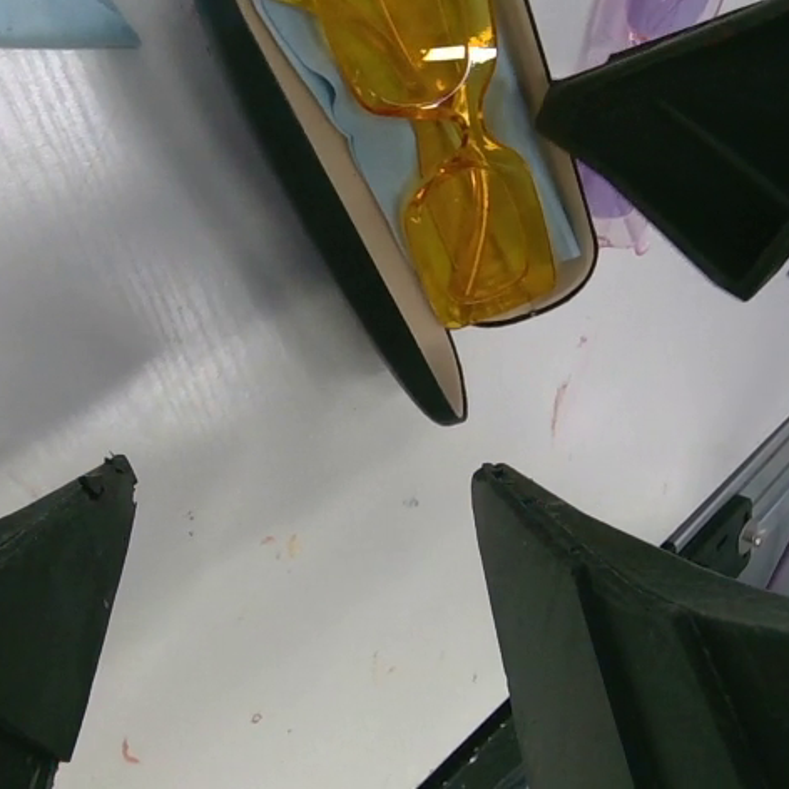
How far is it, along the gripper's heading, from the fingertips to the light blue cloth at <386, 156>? 0.108 m
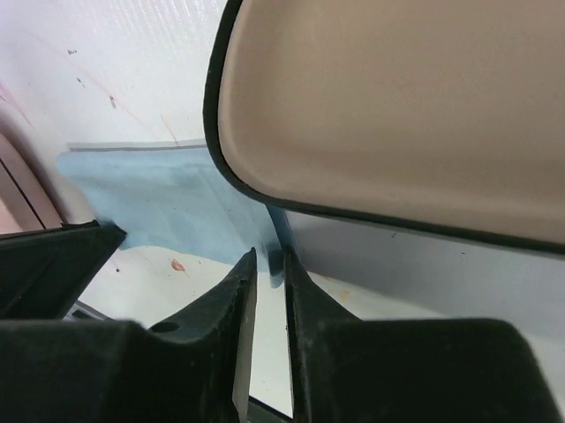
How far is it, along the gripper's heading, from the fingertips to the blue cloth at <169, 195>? 0.030 m
